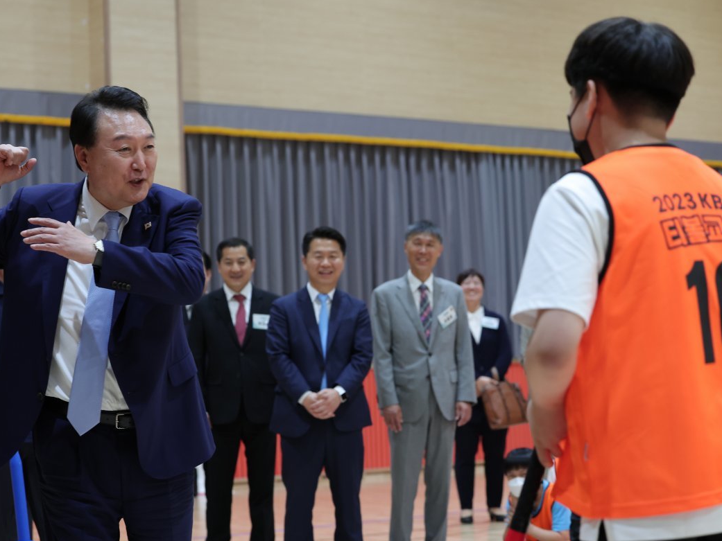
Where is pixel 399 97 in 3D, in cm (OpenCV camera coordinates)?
(41, -186, 1051)

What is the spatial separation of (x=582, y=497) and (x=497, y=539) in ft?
16.0

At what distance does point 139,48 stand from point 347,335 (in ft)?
14.5

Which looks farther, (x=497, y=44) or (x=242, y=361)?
(x=497, y=44)

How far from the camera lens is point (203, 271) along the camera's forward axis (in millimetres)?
2508

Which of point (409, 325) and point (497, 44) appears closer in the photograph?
point (409, 325)

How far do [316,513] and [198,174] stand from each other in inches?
138

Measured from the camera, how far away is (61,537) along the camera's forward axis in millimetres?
2561

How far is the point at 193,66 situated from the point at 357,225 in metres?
2.31

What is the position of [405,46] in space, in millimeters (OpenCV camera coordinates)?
(479, -2418, 10594)

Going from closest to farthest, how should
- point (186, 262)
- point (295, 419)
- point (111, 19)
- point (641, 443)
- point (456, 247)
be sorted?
1. point (641, 443)
2. point (186, 262)
3. point (295, 419)
4. point (111, 19)
5. point (456, 247)

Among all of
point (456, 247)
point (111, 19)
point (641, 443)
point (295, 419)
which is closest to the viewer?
point (641, 443)

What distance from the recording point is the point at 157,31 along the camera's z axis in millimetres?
8925

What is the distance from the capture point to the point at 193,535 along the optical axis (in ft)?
22.3

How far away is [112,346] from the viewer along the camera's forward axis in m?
2.53

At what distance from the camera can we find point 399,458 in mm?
5919

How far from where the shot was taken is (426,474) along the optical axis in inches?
235

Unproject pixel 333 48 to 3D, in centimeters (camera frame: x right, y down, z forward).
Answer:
(-29, -230, 1017)

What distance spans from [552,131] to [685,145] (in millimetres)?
1837

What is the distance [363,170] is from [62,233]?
26.7 ft

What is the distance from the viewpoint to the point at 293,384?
540 cm

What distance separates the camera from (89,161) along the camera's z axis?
104 inches

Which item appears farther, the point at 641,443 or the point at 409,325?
the point at 409,325
